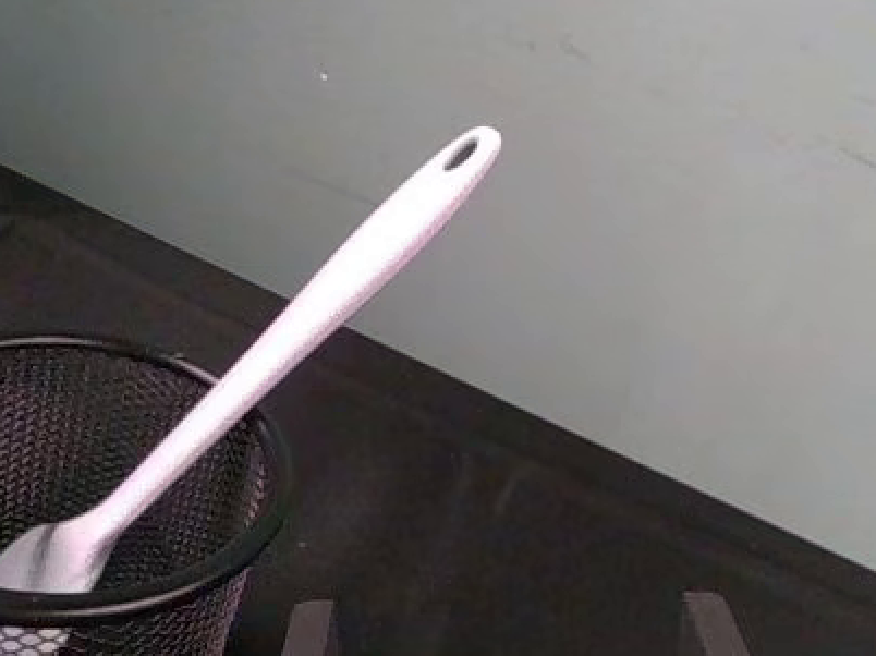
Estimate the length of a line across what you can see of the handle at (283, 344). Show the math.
Actual size ≈ 13.5 cm
Opposite edges: (93, 534), (496, 132)
Size in pixels = √((496 − 93)² + (534 − 132)²) = 569 px
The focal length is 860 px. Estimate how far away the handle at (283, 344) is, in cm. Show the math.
Depth = focal length × actual size ÷ size in pixels = 860 × 13.5 ÷ 569 = 20.4 cm
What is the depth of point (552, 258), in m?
0.73
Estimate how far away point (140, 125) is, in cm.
80.3
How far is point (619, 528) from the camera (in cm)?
38.0
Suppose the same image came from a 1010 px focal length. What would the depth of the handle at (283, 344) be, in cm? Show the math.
Depth = focal length × actual size ÷ size in pixels = 1010 × 13.5 ÷ 569 = 24.0 cm
